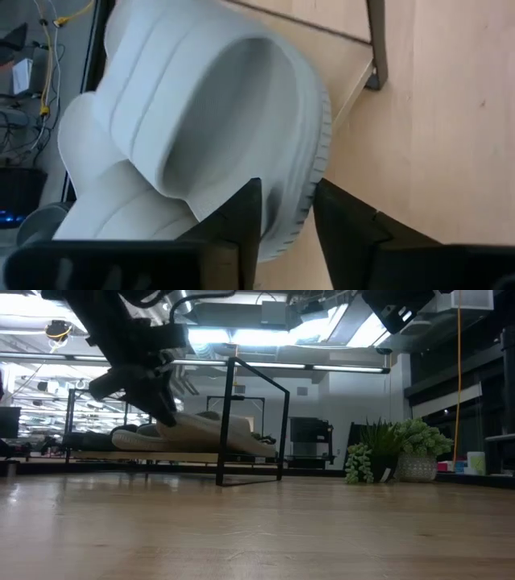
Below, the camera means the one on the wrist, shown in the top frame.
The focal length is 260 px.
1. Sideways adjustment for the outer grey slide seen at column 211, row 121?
3.6 cm left
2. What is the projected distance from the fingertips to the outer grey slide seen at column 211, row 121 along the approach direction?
3.7 cm
